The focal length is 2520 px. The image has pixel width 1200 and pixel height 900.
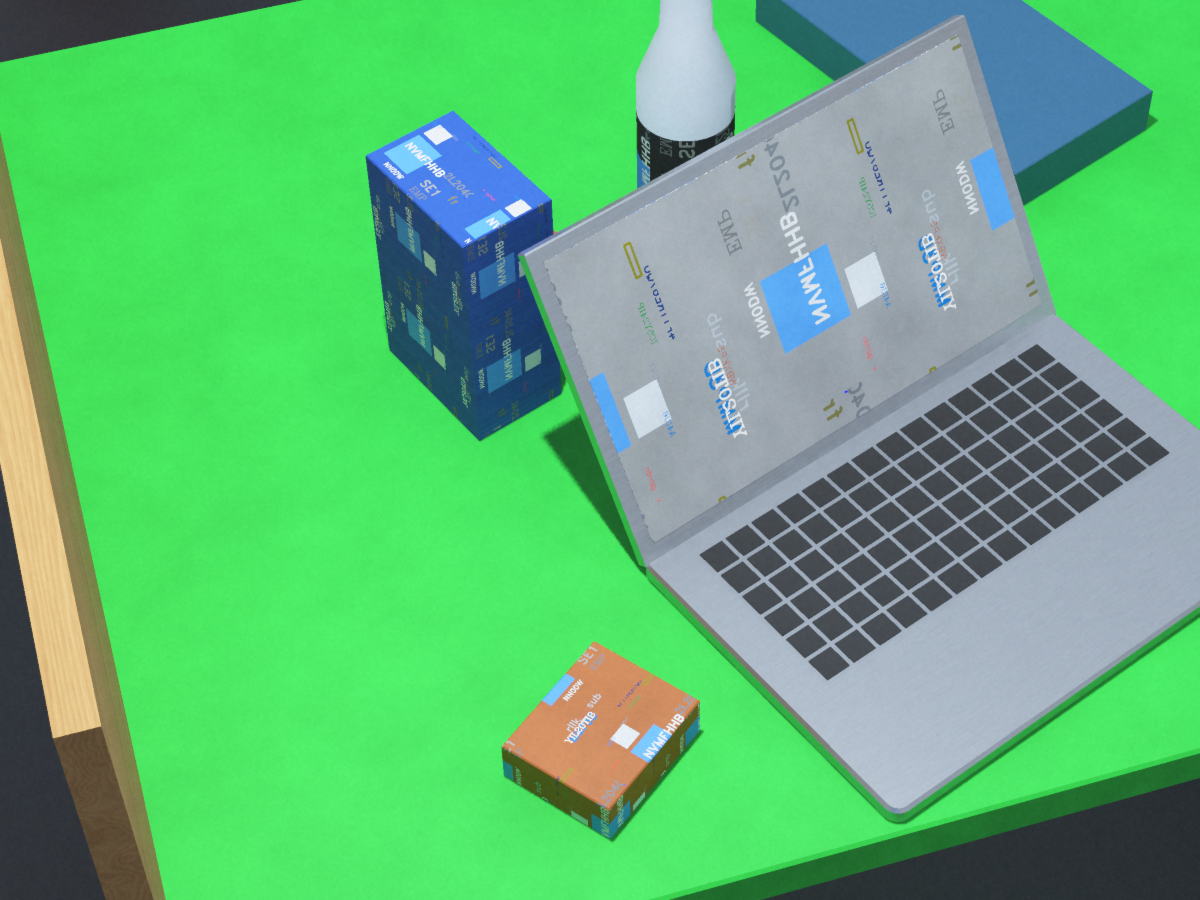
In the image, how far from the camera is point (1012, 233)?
4.993 ft

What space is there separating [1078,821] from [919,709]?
102.2 cm

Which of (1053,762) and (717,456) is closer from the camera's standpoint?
(1053,762)

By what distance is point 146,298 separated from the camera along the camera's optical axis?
1591 mm

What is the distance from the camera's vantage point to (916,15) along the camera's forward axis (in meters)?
1.700

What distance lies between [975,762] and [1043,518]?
173 millimetres

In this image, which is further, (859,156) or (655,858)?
(859,156)

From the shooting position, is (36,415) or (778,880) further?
(778,880)

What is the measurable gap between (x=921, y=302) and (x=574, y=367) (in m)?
0.238

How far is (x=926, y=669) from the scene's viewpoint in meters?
1.376

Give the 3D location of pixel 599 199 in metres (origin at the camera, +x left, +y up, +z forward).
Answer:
(0.000, 0.163, 1.641)

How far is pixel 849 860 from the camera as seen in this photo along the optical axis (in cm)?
132.7

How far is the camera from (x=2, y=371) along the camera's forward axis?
3.842 ft

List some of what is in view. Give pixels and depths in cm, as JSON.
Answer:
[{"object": "box", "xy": [601, 739], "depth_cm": 133.0}]

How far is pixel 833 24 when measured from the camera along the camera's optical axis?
5.563 feet

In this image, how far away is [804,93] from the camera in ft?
5.591

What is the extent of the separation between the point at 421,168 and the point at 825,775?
40.8cm

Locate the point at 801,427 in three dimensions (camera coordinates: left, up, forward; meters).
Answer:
(-0.117, 0.013, 1.466)
